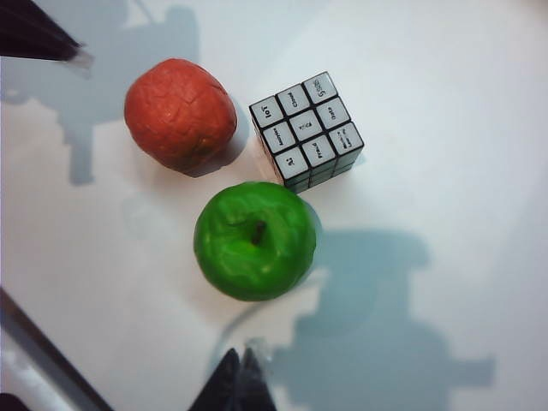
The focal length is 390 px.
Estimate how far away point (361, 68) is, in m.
0.316
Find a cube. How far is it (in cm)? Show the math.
Position in the image: (306, 130)
Edges: (266, 154), (347, 113)
Span in the image = √((347 − 266)² + (154 − 113)²) = 91 px
Real span ≈ 5.8 cm
Depth = focal length × real span / span in the image = 390 × 5.8 / 91 = 24.9 cm
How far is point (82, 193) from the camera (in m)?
0.308
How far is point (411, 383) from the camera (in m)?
0.282
